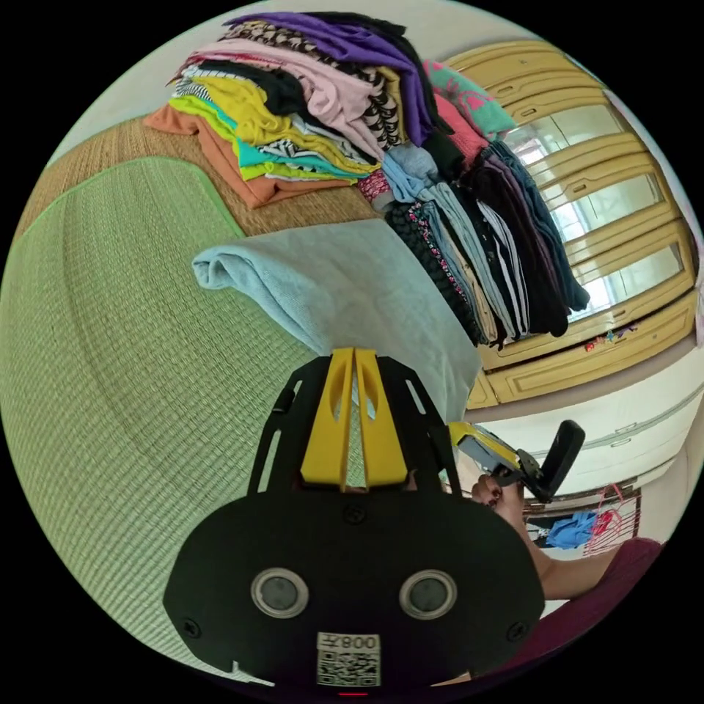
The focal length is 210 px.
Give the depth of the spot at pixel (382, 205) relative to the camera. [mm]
Approximately 591 millimeters
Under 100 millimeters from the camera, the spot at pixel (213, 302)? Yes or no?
No
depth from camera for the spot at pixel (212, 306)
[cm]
Approximately 26.0 centimeters
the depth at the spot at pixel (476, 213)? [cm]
Approximately 50.1 centimeters
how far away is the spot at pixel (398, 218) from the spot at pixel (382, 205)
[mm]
Approximately 73 millimeters
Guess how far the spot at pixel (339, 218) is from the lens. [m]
Approximately 0.491 meters
